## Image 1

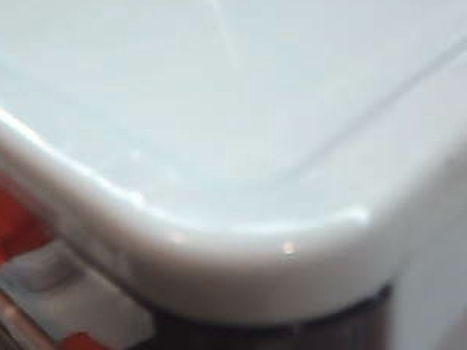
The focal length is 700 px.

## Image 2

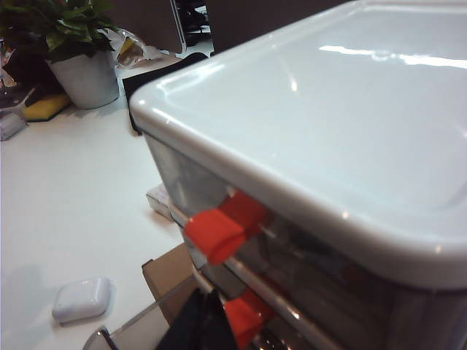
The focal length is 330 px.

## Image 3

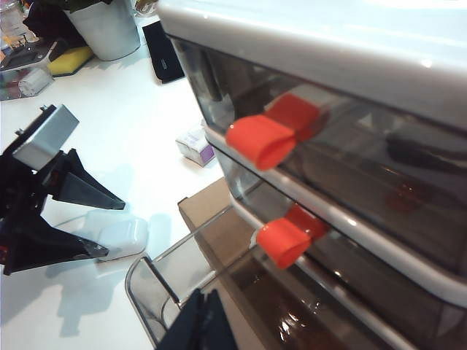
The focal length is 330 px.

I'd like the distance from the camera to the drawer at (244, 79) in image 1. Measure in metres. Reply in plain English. By my estimate, the drawer at (244, 79) in image 1 is 0.087 meters from the camera.
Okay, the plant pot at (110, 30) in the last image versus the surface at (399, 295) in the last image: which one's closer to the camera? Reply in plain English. The plant pot at (110, 30) in the last image and the surface at (399, 295) in the last image differ in depth, and the closer of them is the surface at (399, 295) in the last image.
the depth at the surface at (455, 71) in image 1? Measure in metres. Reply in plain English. The surface at (455, 71) in image 1 sits 0.083 meters from the camera.
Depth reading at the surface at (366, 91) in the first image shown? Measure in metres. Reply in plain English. The camera is separated from the surface at (366, 91) in the first image shown by 0.082 meters.
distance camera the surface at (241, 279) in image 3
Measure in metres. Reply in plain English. Measured from the camera, the surface at (241, 279) in image 3 is 0.211 meters away.
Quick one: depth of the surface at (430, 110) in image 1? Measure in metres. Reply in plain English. The distance between the camera and the surface at (430, 110) in image 1 comes out to 0.077 meters.
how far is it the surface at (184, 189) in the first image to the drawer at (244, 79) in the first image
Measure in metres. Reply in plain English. Measured point to point, the surface at (184, 189) in the first image and the drawer at (244, 79) in the first image are 0.022 meters apart.
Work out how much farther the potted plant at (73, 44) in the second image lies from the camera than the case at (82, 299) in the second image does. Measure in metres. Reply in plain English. The distance from the camera to the potted plant at (73, 44) in the second image exceeds that to the case at (82, 299) in the second image by 0.400 meters.
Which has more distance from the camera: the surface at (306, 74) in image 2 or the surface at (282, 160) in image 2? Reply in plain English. When the surface at (282, 160) in image 2 and the surface at (306, 74) in image 2 are compared by camera distance, the farther is the surface at (306, 74) in image 2.
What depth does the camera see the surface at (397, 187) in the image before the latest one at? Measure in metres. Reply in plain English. The depth of the surface at (397, 187) in the image before the latest one is 0.067 meters.
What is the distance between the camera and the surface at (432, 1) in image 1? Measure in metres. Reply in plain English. The depth of the surface at (432, 1) in image 1 is 0.097 meters.
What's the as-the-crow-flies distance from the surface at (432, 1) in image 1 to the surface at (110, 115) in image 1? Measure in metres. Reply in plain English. In the real scene, the surface at (432, 1) in image 1 and the surface at (110, 115) in image 1 are separated by 0.047 meters, point to point.
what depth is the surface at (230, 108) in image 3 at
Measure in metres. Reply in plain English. Seen from the camera, the surface at (230, 108) in image 3 lies at a depth of 0.120 meters.
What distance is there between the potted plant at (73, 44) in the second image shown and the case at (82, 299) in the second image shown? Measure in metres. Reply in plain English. Straight-line distance, the potted plant at (73, 44) in the second image shown to the case at (82, 299) in the second image shown: 0.614 meters.
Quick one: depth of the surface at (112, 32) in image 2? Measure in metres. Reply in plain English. The surface at (112, 32) in image 2 sits 0.851 meters from the camera.
